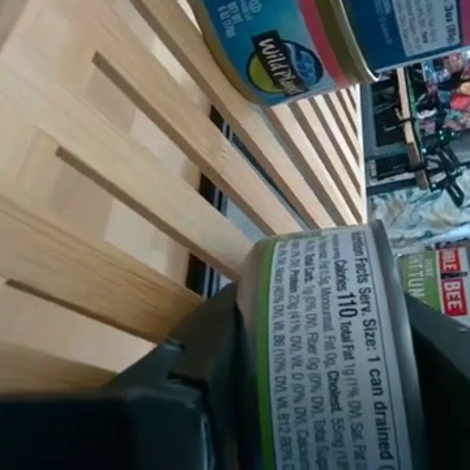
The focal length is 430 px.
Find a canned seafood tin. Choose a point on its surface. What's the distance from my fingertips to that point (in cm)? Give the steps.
Where the fingertips would meet: at (299, 307), depth ~ 10.9 cm
Canned seafood tin: at (321, 295), depth ~ 8.1 cm
Ahead = object depth - fingertip depth = 8.1 - 10.9 = -2.8 cm
Right of the fingertips ~ 0.1 cm
Down from the fingertips ~ -0.7 cm
Straight-line distance = sqrt(ahead**2 + right**2 + down**2) = sqrt((-2.8)**2 + 0.1**2 + (-0.7)**2) = 2.9 cm
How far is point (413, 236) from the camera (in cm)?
444.2
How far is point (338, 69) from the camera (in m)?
0.14
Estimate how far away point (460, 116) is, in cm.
372.0
